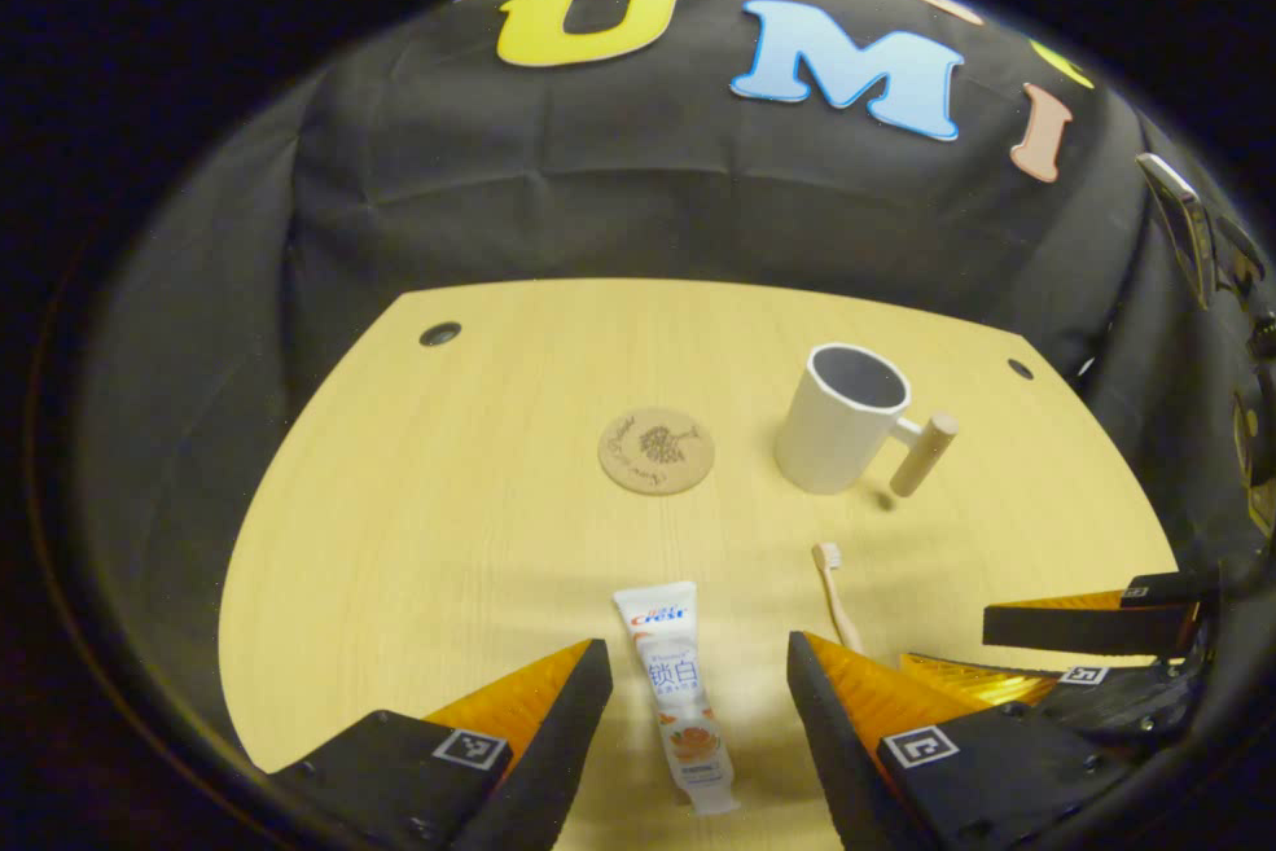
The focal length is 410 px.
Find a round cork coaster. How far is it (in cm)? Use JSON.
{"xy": [657, 442], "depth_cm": 32.6}
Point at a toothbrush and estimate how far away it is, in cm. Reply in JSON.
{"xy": [824, 552], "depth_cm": 27.0}
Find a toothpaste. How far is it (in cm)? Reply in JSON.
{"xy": [657, 606], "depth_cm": 22.8}
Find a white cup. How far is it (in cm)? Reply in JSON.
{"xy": [836, 409], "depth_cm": 25.4}
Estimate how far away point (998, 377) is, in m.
0.46
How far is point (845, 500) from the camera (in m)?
0.31
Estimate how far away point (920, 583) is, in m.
0.26
